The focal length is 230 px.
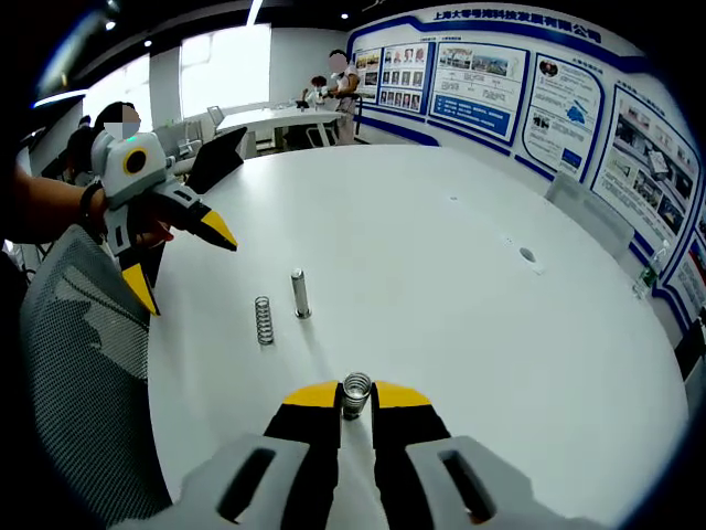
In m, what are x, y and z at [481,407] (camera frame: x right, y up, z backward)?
(0.115, -0.126, -0.167)

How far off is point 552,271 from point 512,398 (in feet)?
0.975

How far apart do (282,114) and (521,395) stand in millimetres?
2608

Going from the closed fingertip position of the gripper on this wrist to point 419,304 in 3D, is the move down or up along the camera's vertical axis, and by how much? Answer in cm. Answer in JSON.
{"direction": "up", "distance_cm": 2.6}

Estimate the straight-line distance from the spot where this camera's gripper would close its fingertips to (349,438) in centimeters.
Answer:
7.3

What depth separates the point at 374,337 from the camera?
8.69 inches

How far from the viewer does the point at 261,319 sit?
0.700 ft

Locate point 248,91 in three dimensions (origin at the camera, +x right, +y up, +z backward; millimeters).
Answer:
(-1898, 3165, -2798)

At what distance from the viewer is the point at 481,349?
0.215m

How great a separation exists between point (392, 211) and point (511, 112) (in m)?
2.130

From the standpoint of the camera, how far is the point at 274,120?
1.605m

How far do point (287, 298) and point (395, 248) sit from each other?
0.165m

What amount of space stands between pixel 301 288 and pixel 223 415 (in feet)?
0.451

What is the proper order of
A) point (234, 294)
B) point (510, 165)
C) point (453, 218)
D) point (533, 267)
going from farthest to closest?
point (510, 165) > point (453, 218) > point (533, 267) > point (234, 294)

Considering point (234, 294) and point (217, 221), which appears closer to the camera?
point (217, 221)

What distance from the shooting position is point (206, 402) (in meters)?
0.151

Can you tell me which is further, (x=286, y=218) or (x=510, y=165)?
(x=510, y=165)

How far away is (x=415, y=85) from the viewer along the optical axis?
7.268ft

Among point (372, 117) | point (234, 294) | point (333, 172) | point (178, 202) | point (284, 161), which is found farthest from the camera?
point (372, 117)

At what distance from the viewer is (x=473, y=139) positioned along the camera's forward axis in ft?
6.278

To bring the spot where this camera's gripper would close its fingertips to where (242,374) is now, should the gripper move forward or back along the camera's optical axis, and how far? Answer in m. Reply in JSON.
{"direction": "forward", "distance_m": 0.052}

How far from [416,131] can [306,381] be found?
3206 mm

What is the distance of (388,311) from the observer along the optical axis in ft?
0.802

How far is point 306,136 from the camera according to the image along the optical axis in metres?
2.111

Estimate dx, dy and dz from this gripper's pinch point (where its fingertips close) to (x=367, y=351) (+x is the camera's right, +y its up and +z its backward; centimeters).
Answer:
(0.6, -1.2, -8.4)

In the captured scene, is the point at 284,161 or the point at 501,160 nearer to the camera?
the point at 284,161

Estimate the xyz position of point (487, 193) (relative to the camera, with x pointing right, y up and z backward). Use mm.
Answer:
(361, 220, -552)
